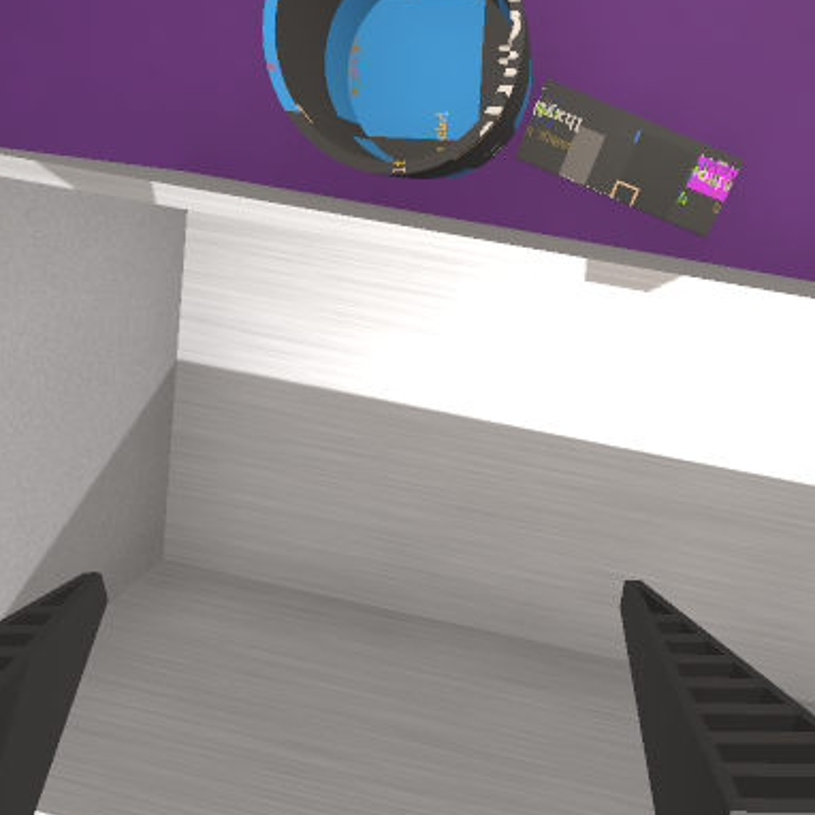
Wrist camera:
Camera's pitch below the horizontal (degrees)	73°
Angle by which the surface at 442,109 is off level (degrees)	0°
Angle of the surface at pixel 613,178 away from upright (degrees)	90°
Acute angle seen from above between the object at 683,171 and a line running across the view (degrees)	21°
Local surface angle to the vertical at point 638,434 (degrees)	90°
